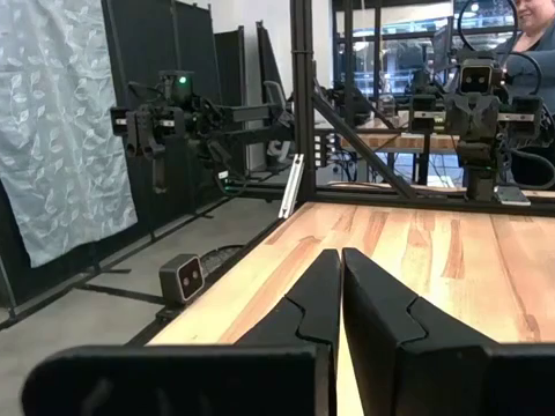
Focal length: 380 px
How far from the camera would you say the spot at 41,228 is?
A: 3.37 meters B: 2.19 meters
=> B
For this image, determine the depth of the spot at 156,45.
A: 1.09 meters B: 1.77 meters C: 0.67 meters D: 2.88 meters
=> D
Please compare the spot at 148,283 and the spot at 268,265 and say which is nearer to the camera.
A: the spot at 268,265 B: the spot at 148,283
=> A
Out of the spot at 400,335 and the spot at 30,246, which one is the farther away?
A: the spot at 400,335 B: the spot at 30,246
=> B
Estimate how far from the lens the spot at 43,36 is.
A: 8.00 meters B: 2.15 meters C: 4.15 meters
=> B
